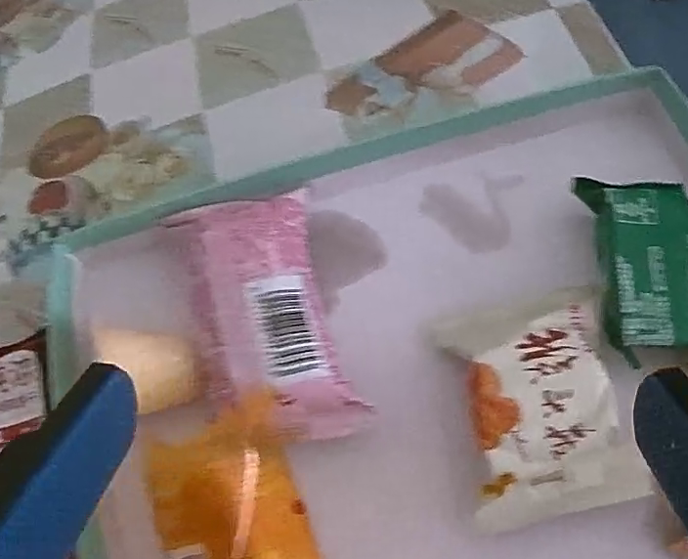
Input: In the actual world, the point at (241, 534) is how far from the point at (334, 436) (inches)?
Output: 2.0
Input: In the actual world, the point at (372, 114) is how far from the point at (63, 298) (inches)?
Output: 6.6
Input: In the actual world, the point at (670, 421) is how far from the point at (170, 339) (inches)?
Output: 7.3
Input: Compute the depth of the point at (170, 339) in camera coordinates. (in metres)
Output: 0.227
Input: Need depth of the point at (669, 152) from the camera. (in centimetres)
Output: 24.9
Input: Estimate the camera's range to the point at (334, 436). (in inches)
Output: 8.4
